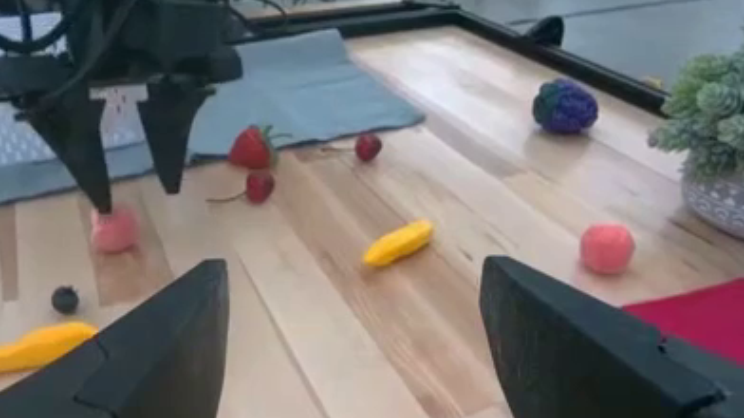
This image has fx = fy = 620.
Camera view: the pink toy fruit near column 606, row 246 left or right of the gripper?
right
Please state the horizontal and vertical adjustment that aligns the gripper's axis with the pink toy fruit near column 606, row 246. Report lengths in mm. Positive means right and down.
(179, 118)
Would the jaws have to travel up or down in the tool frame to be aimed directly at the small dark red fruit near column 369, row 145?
down
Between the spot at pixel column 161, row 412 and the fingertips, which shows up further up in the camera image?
the fingertips
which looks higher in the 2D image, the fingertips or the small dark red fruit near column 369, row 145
the small dark red fruit near column 369, row 145
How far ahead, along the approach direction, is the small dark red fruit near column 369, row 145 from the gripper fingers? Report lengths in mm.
387
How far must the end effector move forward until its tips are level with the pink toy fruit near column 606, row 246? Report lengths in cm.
24.3
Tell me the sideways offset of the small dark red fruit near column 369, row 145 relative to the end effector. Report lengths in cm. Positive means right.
4.7
